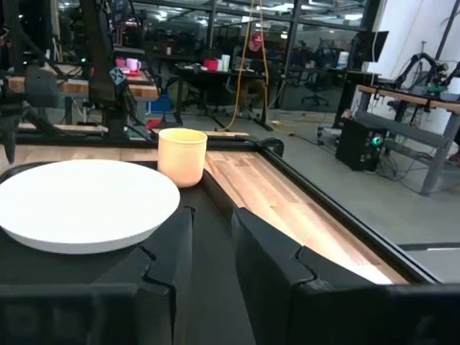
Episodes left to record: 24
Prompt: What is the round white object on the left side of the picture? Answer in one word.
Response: Plate

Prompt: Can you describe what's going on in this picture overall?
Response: A black gripper reaches in from the bottom of the view over a dark surface holding a white plate and a pale yellow cup, next to light wood. Behind it is a workshop or lab with a grey floor, workbenches, robotic equipment and large glass windows.

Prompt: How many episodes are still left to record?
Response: 24 episodes

Prompt: How far forward of the tool tip is the point located at (210,216), along the tool axis in centimeters?
Response: 32.8 cm from the fingertips.

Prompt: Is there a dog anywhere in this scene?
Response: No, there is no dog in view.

